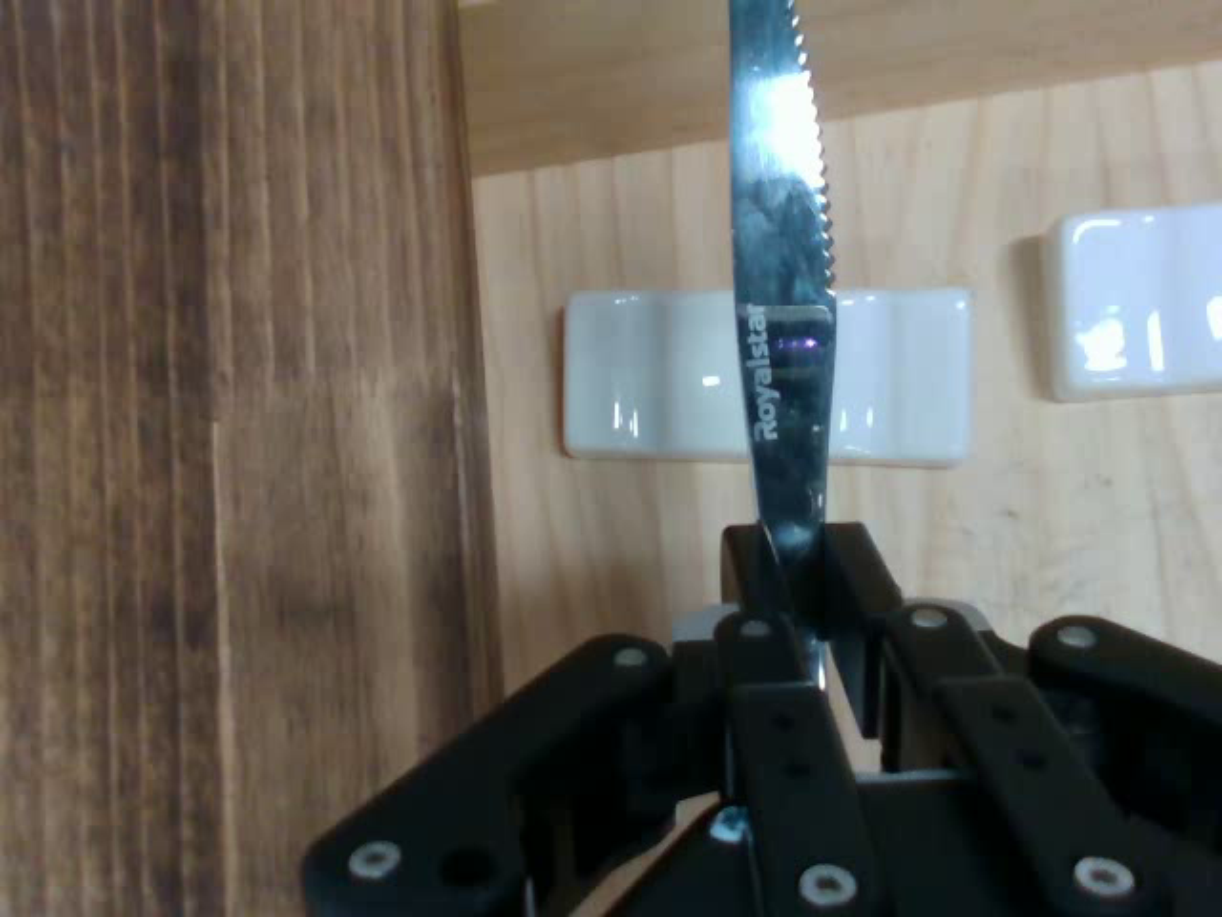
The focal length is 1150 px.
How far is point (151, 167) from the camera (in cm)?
23.2
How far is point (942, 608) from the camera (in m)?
0.16
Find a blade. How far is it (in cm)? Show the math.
Pixel: (779, 287)
Edges: (733, 290), (831, 284)
Size in pixels = √((831 − 733)² + (290 − 284)²) = 98 px
Actual size ≈ 1.5 cm
Depth = focal length × actual size ÷ size in pixels = 1150 × 1.5 ÷ 98 = 17.6 cm
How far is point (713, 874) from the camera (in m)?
0.10
